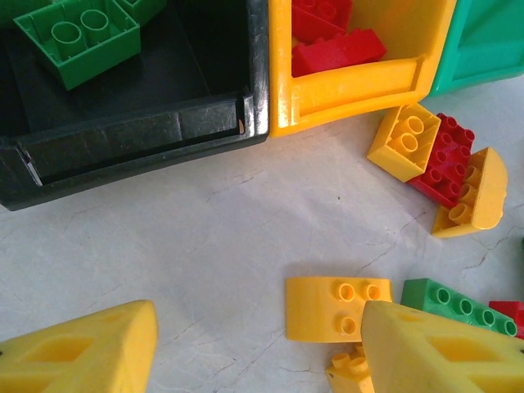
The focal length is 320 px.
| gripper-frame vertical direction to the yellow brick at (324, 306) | down |
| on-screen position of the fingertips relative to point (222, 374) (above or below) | above |
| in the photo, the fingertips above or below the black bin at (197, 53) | below |
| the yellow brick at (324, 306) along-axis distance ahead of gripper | 0.053 meters |
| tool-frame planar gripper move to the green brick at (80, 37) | left: 0.088 meters, then up: 0.075 meters |
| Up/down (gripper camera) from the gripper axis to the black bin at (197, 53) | up |
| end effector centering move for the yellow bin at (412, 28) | right: 0.095 meters, then up: 0.080 meters |
